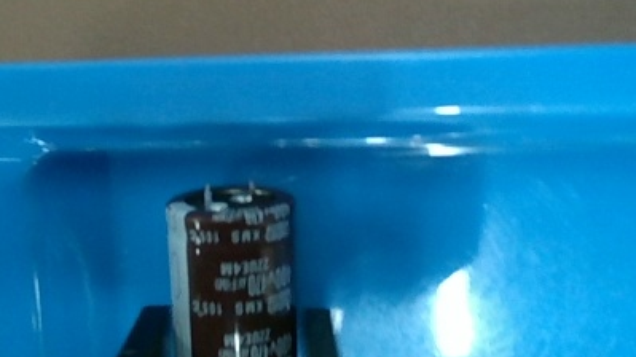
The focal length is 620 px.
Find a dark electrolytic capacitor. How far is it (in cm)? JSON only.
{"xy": [230, 233], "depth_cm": 12.7}
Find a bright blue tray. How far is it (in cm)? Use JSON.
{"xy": [539, 230], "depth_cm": 14.9}
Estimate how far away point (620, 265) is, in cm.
14.7
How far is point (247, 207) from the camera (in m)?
0.129
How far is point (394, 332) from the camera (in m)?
0.159
